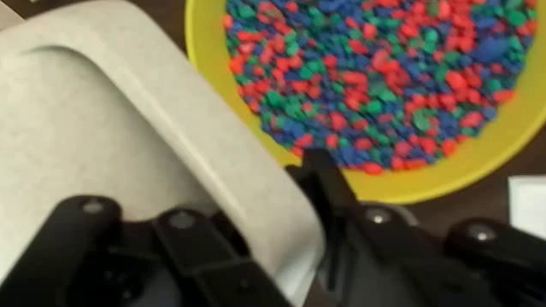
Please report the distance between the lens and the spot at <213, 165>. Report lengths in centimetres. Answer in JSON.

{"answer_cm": 14.0}

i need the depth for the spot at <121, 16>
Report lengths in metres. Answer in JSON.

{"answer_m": 0.164}

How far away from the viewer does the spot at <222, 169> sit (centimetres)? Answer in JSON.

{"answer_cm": 14.1}

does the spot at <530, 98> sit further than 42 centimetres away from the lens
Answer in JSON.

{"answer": false}

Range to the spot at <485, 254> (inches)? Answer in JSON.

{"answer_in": 4.8}

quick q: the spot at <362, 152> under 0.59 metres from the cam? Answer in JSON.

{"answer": true}

